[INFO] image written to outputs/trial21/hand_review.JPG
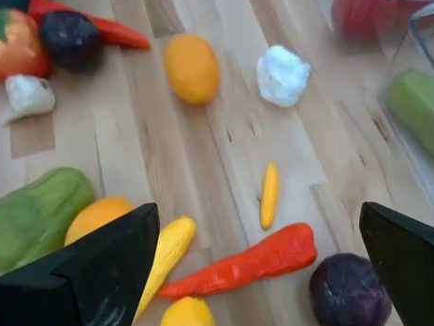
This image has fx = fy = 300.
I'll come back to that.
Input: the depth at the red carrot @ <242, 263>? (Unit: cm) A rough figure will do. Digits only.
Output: 25
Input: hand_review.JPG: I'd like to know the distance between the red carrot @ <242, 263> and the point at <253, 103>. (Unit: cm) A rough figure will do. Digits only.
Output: 18
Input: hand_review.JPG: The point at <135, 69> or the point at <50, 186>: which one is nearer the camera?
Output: point at <50, 186>
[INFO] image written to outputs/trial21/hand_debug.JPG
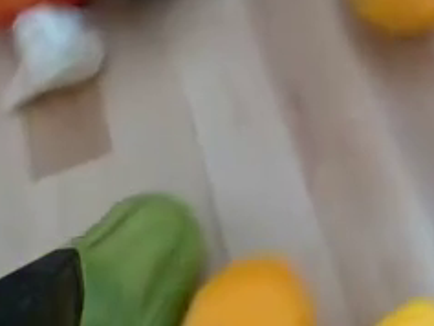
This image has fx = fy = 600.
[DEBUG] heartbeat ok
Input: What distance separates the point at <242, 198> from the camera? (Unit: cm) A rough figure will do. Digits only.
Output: 28
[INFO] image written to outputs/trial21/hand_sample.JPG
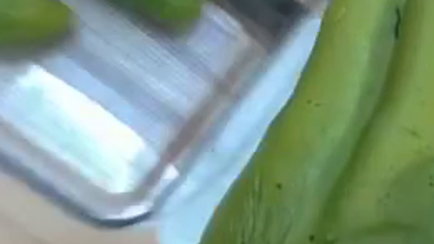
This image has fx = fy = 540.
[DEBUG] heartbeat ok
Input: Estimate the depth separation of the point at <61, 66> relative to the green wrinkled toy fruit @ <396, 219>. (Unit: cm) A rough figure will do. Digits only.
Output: 25
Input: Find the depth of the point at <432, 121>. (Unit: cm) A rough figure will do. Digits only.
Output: 7
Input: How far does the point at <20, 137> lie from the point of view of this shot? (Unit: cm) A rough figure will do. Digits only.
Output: 31
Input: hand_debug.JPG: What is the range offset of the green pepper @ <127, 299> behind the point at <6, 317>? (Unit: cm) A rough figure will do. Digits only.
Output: 15
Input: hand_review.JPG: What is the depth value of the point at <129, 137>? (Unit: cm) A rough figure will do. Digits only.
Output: 33
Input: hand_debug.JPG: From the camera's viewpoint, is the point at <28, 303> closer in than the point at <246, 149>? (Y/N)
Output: Y
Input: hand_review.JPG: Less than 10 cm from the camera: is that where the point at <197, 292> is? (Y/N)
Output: N
